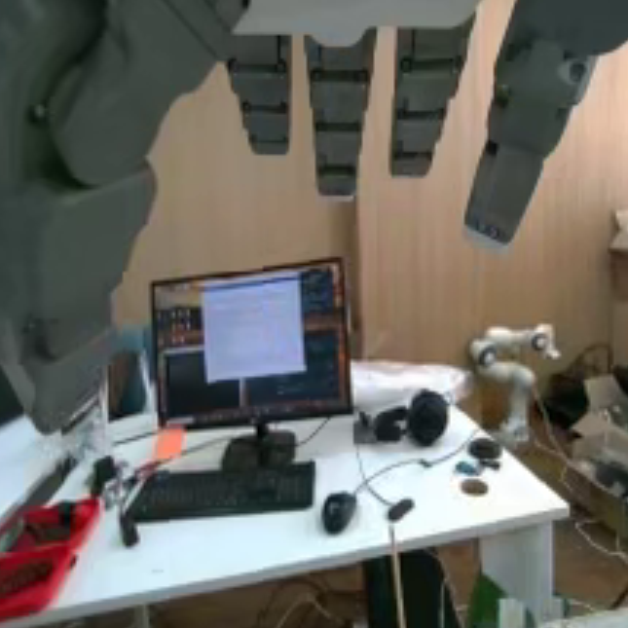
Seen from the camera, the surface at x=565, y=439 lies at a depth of 273.8 cm.
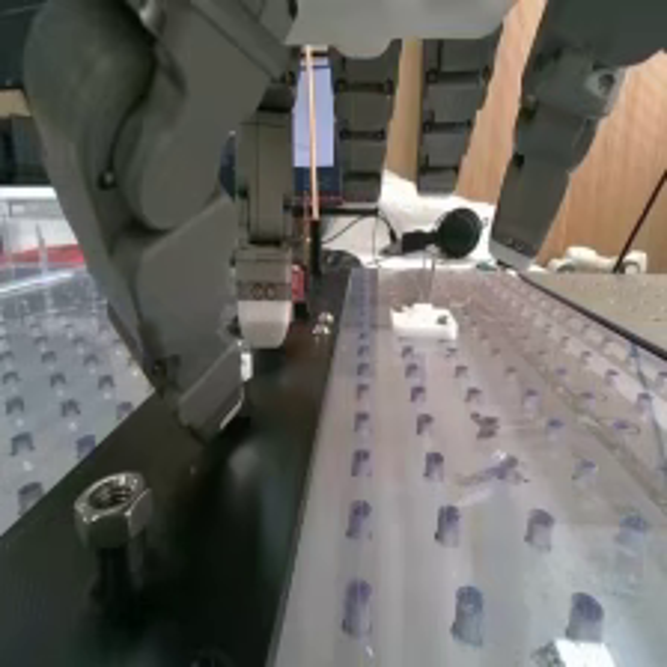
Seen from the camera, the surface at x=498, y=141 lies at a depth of 243.0 cm.
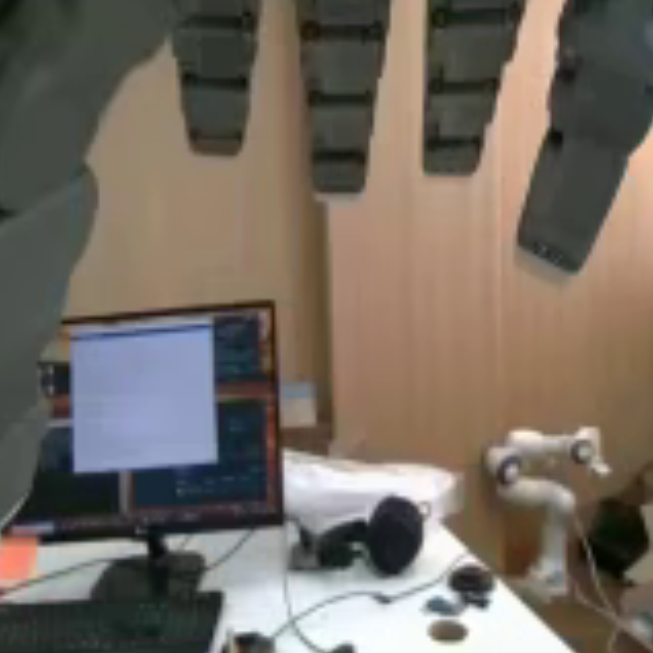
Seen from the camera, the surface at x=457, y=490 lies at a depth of 125.8 cm.
